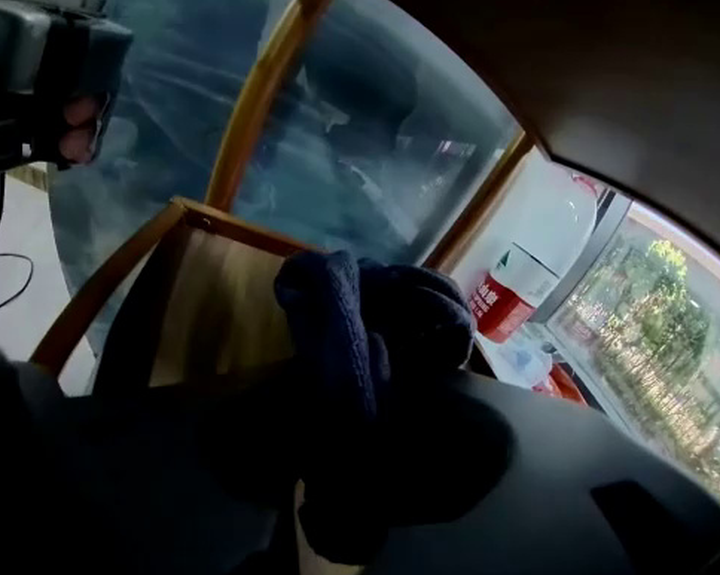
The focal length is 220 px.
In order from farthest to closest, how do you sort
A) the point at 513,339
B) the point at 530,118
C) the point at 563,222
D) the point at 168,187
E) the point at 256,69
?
the point at 513,339 > the point at 563,222 > the point at 168,187 > the point at 530,118 > the point at 256,69

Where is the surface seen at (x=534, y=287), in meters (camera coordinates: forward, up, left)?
(0.257, -0.007, -0.231)

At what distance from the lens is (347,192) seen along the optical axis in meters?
0.20

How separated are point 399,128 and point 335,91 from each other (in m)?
0.07

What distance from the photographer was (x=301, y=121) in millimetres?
145

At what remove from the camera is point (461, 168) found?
0.670 feet

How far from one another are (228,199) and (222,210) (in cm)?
1.0

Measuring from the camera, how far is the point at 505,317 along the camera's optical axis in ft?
0.94

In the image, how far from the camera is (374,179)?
0.20 m

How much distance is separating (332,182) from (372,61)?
110mm

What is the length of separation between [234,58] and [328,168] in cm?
12.2

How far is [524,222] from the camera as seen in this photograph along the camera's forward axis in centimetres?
26.3

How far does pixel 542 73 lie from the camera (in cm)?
7.4

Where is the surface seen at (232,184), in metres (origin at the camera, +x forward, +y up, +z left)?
(0.143, 0.073, 0.095)

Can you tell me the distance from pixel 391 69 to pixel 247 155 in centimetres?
13.7

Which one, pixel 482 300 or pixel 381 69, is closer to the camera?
pixel 381 69

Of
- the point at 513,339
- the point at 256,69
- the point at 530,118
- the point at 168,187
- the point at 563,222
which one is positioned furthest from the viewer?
the point at 513,339

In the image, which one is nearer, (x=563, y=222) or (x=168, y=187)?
(x=168, y=187)

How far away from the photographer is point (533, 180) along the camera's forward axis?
0.23 metres

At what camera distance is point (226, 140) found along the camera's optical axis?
0.12 metres

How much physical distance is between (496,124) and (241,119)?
24.0cm

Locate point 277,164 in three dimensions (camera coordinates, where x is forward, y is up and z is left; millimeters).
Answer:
(164, 102, 70)
